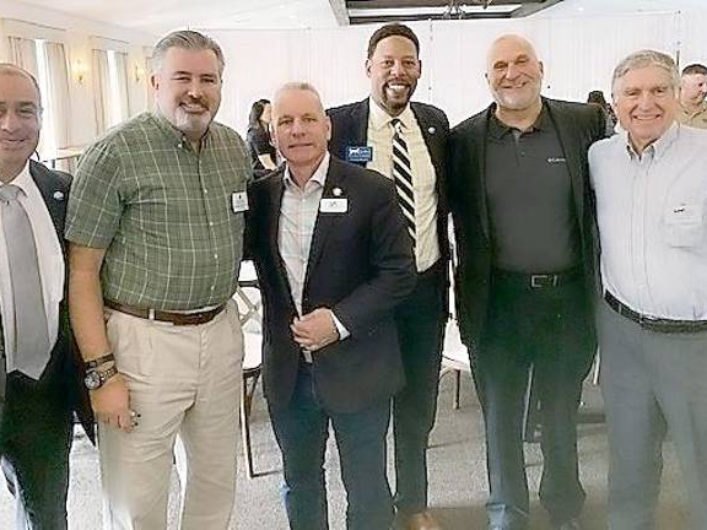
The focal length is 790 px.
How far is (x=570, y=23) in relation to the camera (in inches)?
314

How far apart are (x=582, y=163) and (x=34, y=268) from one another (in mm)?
1463

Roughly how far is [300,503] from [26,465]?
0.74 meters

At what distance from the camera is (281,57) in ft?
26.9

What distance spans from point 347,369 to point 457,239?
0.63m

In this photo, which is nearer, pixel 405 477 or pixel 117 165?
pixel 117 165

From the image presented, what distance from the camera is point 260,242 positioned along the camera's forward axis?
2.07m

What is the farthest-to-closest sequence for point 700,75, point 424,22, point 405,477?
point 424,22 > point 700,75 > point 405,477

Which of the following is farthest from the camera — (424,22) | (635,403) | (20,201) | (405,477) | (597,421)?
(424,22)

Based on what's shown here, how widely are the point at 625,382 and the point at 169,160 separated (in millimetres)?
1315

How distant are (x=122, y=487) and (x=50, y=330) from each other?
44 centimetres

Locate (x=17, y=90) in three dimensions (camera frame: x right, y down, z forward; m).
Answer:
(-0.73, -0.38, 1.71)

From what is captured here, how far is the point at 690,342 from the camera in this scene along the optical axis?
77.4 inches

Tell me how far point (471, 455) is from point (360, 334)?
1502 mm

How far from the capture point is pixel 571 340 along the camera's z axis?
2359 millimetres

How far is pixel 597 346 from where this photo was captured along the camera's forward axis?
2.36m

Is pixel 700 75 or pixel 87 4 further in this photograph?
pixel 87 4

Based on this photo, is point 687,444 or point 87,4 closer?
point 687,444

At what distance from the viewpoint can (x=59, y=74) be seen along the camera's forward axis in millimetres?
9620

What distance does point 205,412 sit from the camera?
2047 mm

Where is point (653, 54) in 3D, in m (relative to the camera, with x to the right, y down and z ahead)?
(0.74, -0.52, 1.95)

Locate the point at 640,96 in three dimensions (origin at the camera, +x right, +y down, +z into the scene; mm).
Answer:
(703, -414, 1934)

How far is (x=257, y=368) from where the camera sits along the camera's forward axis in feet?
10.2
